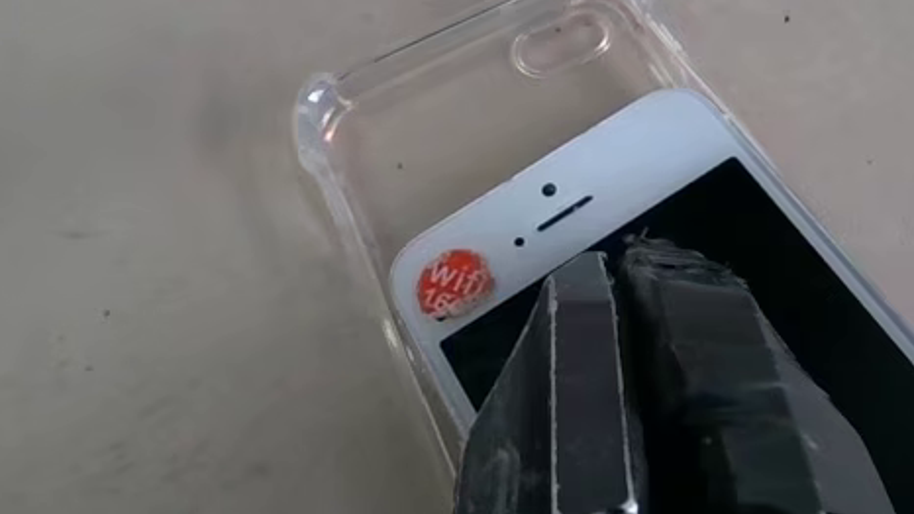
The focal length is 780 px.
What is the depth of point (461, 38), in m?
0.129
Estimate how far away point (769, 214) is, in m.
0.107
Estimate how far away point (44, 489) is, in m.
0.110
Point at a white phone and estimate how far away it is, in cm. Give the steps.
Pixel: (467, 277)
Edges: (420, 349), (726, 119)
Span in the image = √((726 − 420)² + (349 − 119)²) = 383 px
Real span ≈ 5.6 cm
Distance from the camera = focal length × real span ÷ span in the image = 780 × 5.6 ÷ 383 = 11.4 cm
